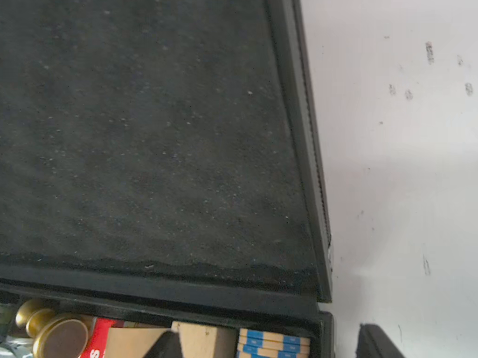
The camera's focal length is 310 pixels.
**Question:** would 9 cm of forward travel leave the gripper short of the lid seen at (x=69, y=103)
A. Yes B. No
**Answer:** B

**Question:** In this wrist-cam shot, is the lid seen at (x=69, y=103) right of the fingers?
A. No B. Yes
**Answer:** A

